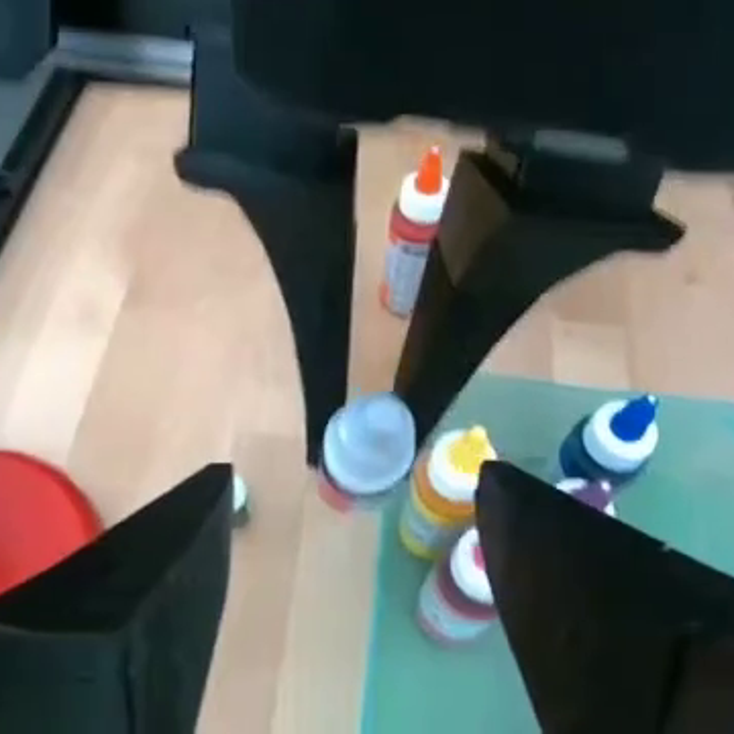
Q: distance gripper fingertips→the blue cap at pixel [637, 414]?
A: Around 206 mm to the blue cap at pixel [637, 414].
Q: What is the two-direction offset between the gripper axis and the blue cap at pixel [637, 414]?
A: The in-plane displacement from the gripper axis to the blue cap at pixel [637, 414] amounts to 128 mm right and 53 mm down.
